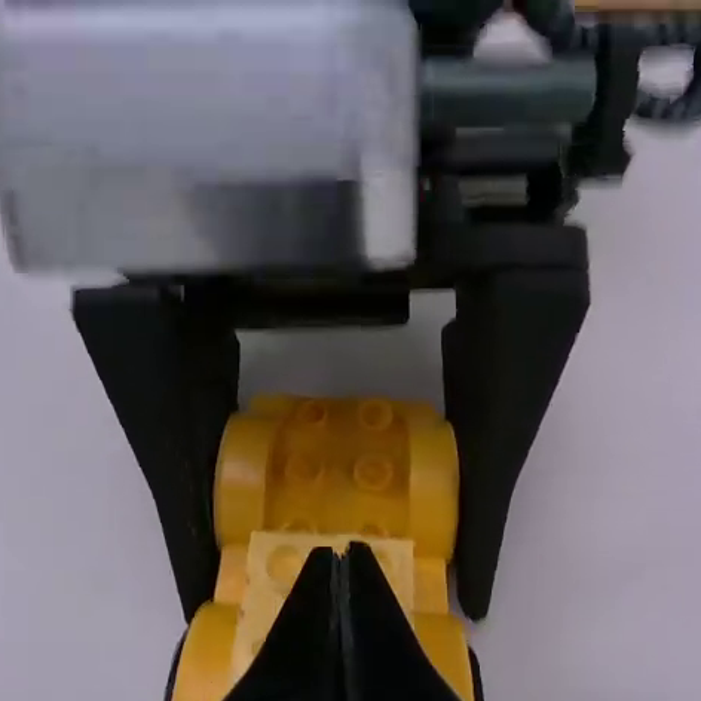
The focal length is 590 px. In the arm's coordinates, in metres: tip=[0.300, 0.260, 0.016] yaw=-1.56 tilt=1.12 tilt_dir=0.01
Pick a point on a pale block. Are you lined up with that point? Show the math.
Pale block: at (266, 572)
Spot straight below the gripper: (345, 652)
Gap right in the image ≈ -0.015 m
Gap up in the image ≈ 0.006 m
Image right, in the arm's axes = (cos(yaw), sin(yaw)) = (cos(-1.56), sin(-1.56)) = (0.011, -1.000)
Image up, in the arm's axes = (-sin(yaw), cos(yaw)) = (1.000, 0.011)
Move = gap right * image right + gap up * image up = -0.015 * (0.011, -1.000) + 0.006 * (1.000, 0.011) = (0.006, 0.015) m
Target = tip + move = (0.300, 0.260) + (0.006, 0.015) = (0.306, 0.275) m
Length of the move = sqrt(0.006^2 + 0.015^2) = 0.016 m
Lined up (within 0.02 m)? 0.016 < 0.02, so yes
